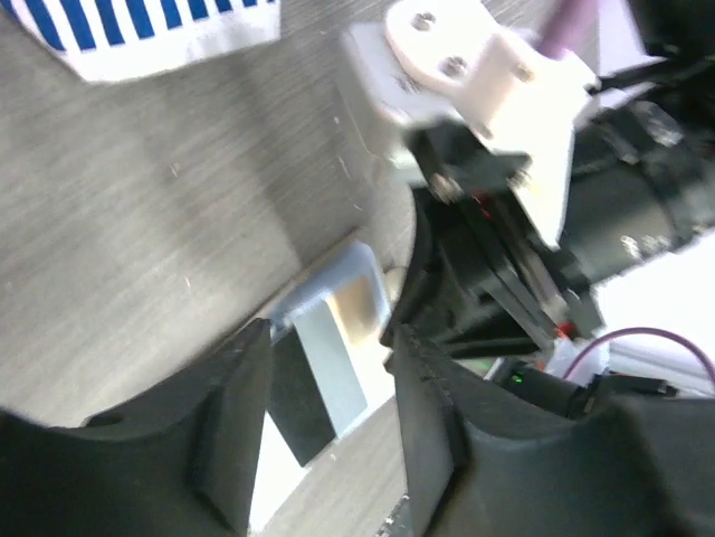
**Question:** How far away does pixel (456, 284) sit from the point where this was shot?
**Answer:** 0.162 metres

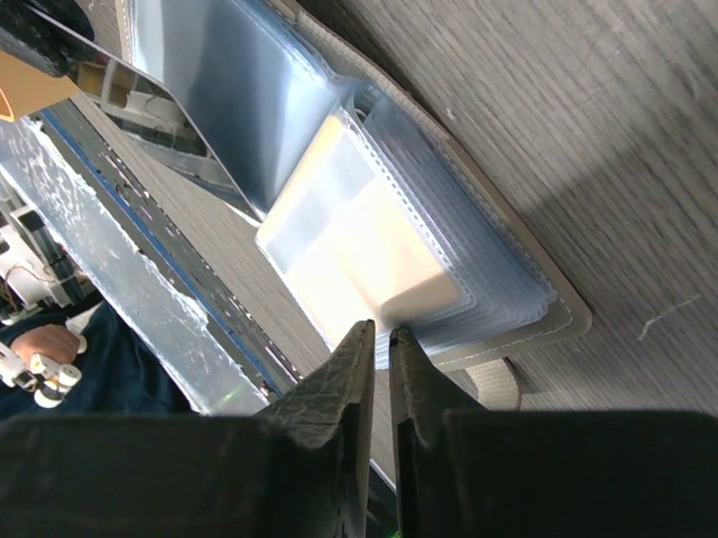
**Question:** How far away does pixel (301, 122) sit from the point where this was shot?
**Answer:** 0.126 metres

